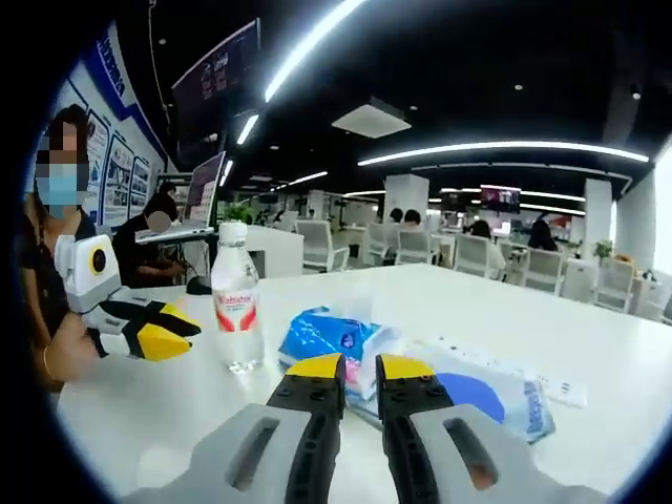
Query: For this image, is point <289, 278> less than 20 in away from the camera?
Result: No.
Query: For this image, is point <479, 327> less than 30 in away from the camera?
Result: Yes.
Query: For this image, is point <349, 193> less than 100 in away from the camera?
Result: No.
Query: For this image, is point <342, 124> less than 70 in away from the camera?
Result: No.
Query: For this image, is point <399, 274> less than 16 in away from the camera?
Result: No.
